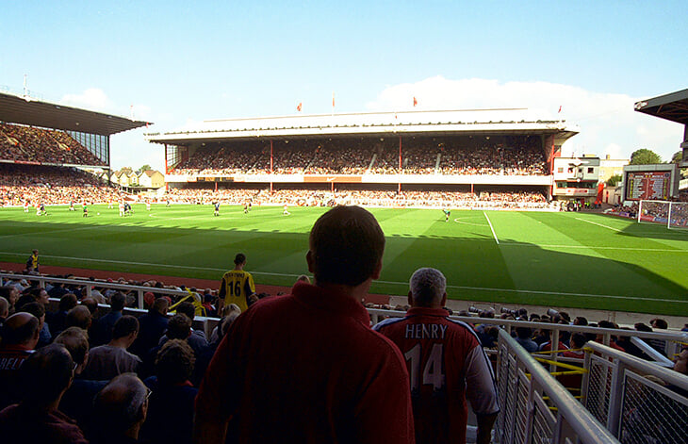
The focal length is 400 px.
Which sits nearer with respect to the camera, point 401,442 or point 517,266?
point 401,442

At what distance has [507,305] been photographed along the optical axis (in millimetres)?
12148

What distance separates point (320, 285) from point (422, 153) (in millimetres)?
65136

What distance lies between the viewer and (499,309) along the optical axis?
1180 cm

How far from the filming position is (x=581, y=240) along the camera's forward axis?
24.0 metres

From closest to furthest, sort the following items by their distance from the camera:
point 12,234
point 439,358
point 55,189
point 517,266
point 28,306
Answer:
point 439,358 → point 28,306 → point 517,266 → point 12,234 → point 55,189

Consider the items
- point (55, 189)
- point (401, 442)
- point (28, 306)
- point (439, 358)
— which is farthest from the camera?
point (55, 189)

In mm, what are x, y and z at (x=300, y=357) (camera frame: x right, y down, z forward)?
(-155, 479, 1427)

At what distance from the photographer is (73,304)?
5918mm

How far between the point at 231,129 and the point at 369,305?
66240 millimetres

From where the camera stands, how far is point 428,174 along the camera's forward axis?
195 ft

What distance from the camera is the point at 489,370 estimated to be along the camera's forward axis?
2740 millimetres

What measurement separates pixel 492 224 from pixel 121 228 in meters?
27.6

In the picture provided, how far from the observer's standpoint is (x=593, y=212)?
51125mm

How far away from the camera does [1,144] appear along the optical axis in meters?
60.5

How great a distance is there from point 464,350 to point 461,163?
61397 mm

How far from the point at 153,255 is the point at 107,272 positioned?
3024mm

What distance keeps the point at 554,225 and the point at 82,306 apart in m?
33.7

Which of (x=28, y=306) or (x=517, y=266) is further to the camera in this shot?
(x=517, y=266)

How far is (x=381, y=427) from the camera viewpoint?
1326mm

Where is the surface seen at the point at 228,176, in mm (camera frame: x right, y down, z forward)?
(-19207, -7526, 67312)

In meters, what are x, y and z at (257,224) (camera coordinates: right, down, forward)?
(-6.51, 0.21, 30.56)

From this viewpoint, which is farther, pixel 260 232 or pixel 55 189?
pixel 55 189
